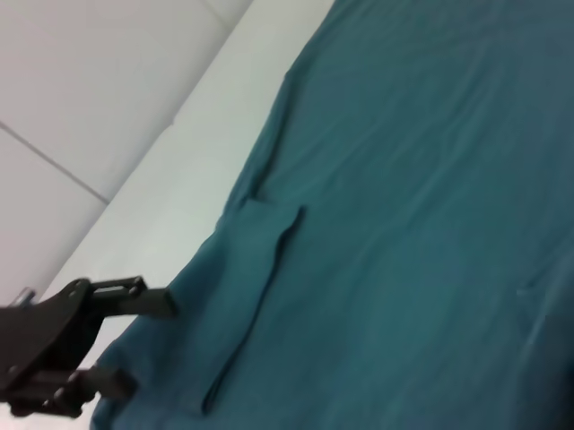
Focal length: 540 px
Depth of the surface at (534, 80) from the viewer?
37.3 cm.

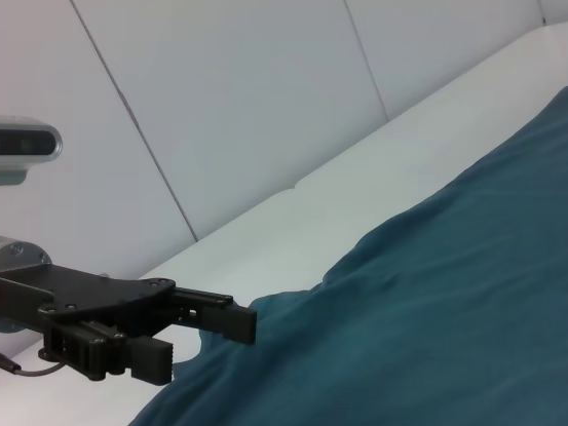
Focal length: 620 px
Depth of the surface at (71, 74) from the viewer?
80.8 cm.

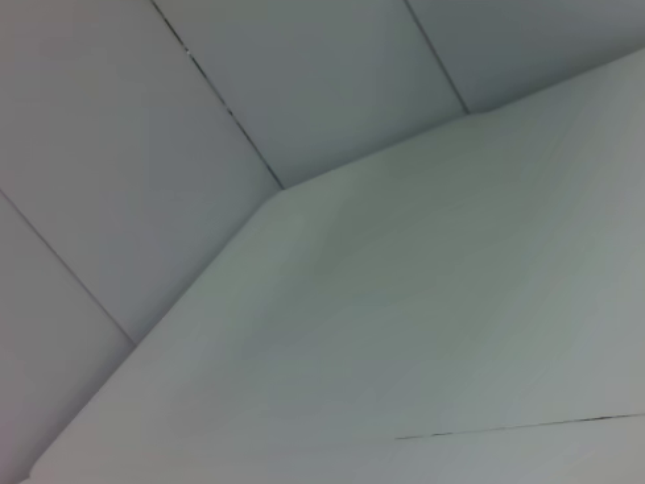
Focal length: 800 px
Depth of the surface at (23, 186) from the viewer?
103.0 cm.

